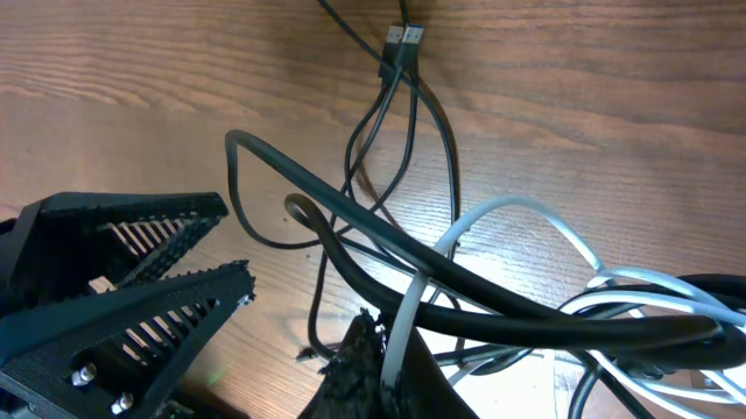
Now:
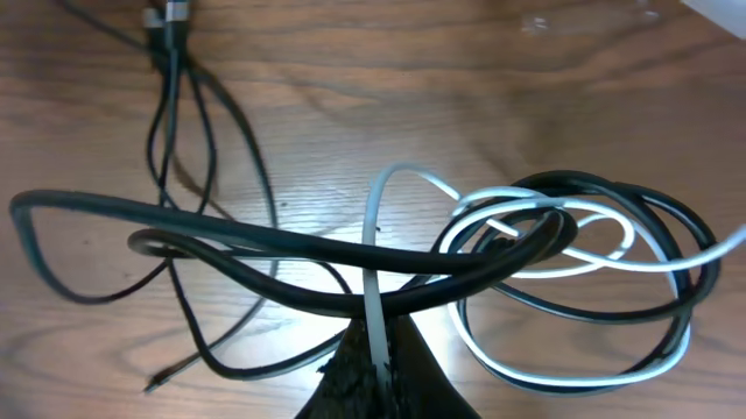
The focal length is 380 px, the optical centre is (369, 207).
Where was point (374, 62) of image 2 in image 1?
[604, 108]
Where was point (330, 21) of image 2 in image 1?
[565, 63]
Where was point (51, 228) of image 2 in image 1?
[265, 202]
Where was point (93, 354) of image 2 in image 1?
[265, 312]
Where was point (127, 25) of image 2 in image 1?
[371, 46]
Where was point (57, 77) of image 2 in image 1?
[304, 83]
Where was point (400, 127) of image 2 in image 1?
[615, 179]
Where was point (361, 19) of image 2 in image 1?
[601, 64]
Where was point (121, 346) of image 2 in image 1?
[288, 313]
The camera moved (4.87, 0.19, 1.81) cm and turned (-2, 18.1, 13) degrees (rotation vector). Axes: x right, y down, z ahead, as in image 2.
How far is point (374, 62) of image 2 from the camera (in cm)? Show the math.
Match in image 1: (604, 108)
Lens distortion: small
With the camera's turn undone = (604, 108) rotated by (2, -18.1, -13) degrees = (438, 74)
Shift in x = 438 - 374 = 64 px
Pixels from centre = 438 - 369 = 69 px
Depth = (focal length * move right - pixels from centre * move ahead) / shift = (380 * 4.87 - 69 * 1.81) / 64 = (1850.6 - 124.89) / 64 = 1725.71 / 64 = 27.0 cm
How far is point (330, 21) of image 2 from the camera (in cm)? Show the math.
Match in image 1: (565, 63)
Lens distortion: small
With the camera's turn undone = (565, 63) rotated by (2, -18.1, -13) degrees = (398, 37)
Shift in x = 398 - 330 = 68 px
Pixels from centre = 398 - 369 = 29 px
Depth = (focal length * move right - pixels from centre * move ahead) / shift = (380 * 4.87 - 29 * 1.81) / 68 = (1850.6 - 52.49) / 68 = 1798.11 / 68 = 26.4 cm
